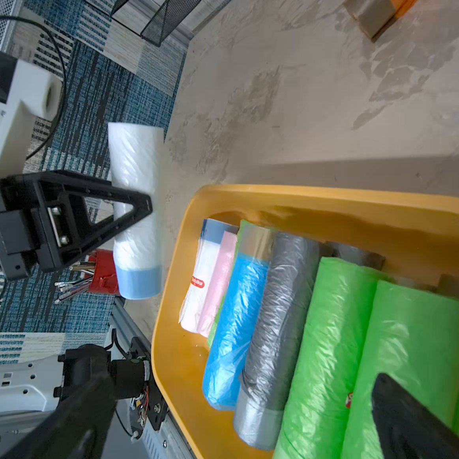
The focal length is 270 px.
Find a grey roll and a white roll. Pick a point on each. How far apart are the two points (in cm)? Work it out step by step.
Grey roll: at (297, 252), depth ≈ 19.8 cm
White roll: at (137, 142), depth ≈ 21.5 cm
Offset across the image ≈ 15.1 cm
Depth offset = 21.5 − 19.8 = 1.7 cm
Total distance = √(offset across the image² + depth offset²) = √(15.1² + 1.7²) = 15.2 cm
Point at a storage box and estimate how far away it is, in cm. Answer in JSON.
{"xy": [434, 235], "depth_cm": 18.5}
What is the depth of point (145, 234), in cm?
23.4
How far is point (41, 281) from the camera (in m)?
0.674
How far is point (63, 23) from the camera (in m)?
0.623
